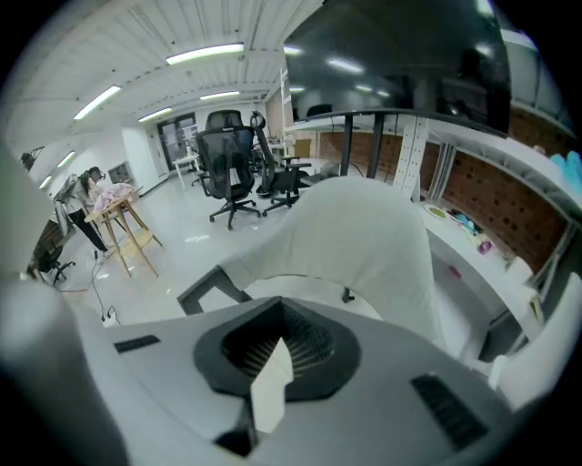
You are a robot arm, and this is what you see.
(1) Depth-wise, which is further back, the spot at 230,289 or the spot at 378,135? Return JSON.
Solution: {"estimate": "spot at 378,135"}
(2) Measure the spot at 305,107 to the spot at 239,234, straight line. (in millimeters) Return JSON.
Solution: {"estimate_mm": 1259}
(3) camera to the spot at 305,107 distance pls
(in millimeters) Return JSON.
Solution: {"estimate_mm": 735}
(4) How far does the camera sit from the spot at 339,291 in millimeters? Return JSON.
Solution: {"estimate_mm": 844}
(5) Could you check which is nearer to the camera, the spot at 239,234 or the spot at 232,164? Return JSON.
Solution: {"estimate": "spot at 232,164"}
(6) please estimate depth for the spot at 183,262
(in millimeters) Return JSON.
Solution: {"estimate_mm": 1128}
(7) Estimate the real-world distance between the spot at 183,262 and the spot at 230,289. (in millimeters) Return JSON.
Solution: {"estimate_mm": 1183}
